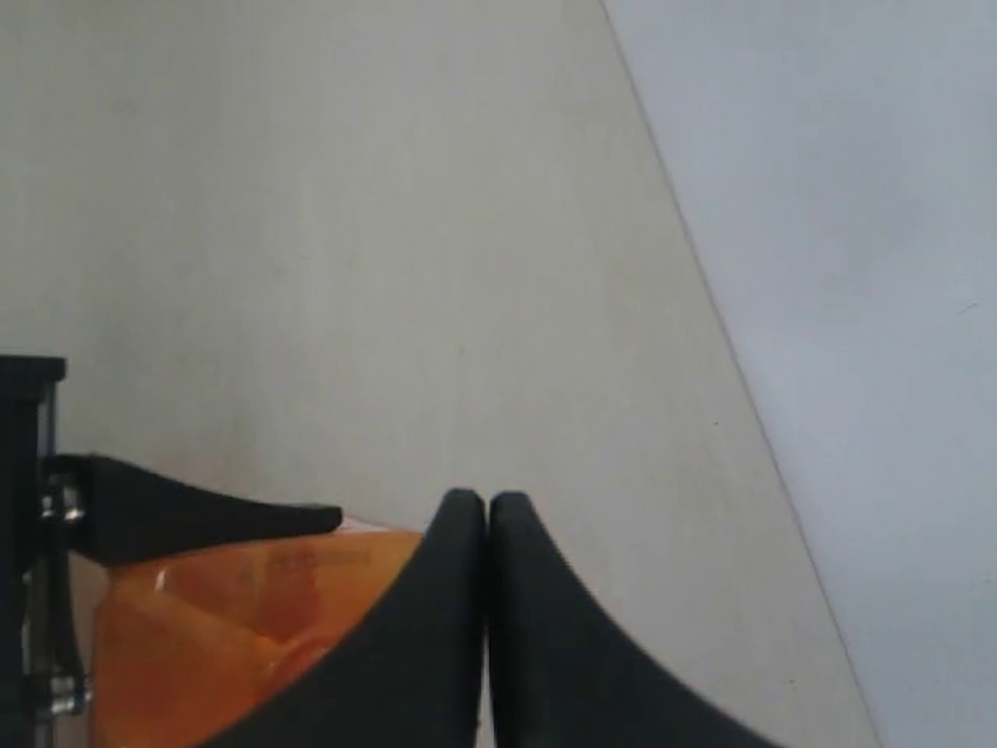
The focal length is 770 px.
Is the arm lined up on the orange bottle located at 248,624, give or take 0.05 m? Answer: No.
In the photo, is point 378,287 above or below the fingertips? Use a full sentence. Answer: In the photo, point 378,287 is above the fingertips.
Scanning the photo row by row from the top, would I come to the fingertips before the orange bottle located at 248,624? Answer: Yes.
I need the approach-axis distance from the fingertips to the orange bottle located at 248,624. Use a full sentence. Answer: Projected onto the approach axis, the distance from the fingertips to the orange bottle located at 248,624 comes to 32 mm.
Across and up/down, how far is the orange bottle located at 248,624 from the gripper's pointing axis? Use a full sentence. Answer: The in-plane displacement from the gripper axis to the orange bottle located at 248,624 amounts to 52 mm left and 42 mm down.
